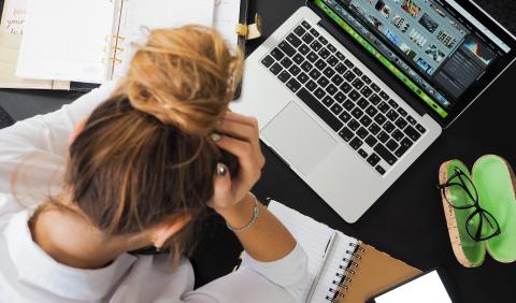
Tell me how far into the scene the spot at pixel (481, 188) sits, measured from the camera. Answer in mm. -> 1128 millimeters.
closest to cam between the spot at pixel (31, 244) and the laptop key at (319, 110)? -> The spot at pixel (31, 244).
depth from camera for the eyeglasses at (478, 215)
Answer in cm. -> 111.4 centimeters.
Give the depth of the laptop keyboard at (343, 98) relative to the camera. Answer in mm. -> 1142 millimeters.
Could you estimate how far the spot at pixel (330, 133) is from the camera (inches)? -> 44.6 inches.
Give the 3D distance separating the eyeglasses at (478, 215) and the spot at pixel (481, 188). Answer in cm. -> 4.6 centimeters.
